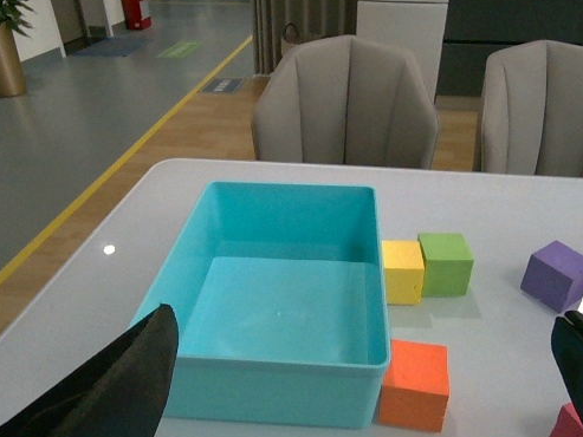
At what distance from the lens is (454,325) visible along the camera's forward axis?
0.564m

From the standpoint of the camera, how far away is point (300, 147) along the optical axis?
3.420 feet

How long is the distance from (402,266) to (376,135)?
20.08 inches

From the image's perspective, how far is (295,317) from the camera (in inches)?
23.03

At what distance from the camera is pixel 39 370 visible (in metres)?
0.536

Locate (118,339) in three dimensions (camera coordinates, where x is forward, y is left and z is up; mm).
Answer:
(87, 31, -22)

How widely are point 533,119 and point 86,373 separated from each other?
1082 millimetres

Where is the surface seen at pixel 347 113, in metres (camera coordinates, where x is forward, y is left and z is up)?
(1.018, -0.121, 0.226)

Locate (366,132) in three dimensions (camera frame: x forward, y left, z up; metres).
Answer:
(1.020, -0.162, 0.186)

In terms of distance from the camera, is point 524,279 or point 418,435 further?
point 524,279

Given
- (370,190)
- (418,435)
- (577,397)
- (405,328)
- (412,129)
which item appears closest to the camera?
(577,397)

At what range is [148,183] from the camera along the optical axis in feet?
3.051

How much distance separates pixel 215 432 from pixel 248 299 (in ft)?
0.623

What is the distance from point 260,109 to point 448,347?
65.4cm

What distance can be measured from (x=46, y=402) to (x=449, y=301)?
1.923 feet

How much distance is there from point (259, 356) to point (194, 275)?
0.461ft

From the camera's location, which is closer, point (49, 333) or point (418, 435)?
point (418, 435)

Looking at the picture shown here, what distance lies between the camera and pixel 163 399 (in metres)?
0.095

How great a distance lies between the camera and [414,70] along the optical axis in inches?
37.98

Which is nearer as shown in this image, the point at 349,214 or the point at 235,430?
the point at 235,430

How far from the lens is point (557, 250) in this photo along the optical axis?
58.4cm

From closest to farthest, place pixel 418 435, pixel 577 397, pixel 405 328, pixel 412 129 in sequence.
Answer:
1. pixel 577 397
2. pixel 418 435
3. pixel 405 328
4. pixel 412 129

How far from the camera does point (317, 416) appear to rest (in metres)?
0.440
